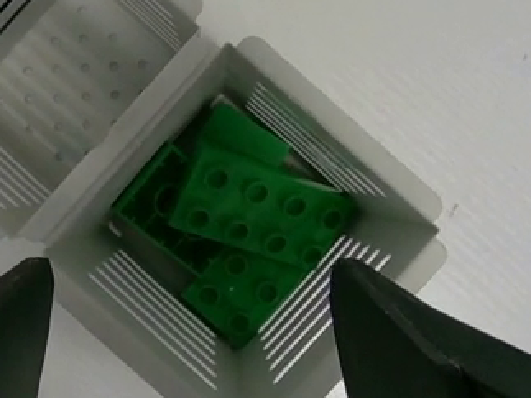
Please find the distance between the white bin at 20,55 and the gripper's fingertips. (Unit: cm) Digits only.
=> 16
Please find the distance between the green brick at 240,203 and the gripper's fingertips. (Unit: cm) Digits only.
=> 9
